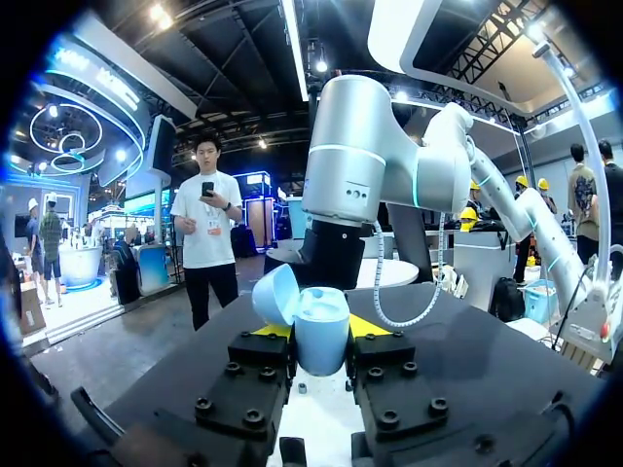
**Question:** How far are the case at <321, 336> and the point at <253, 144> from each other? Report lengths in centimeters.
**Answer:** 703.3cm

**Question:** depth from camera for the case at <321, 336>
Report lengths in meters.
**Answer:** 0.094m

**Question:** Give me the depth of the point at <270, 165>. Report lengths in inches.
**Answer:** 240.4in

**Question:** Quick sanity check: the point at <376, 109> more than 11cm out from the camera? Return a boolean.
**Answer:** true

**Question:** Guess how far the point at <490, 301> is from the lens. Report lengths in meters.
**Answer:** 1.443m

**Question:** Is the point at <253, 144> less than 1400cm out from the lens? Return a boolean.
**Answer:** true

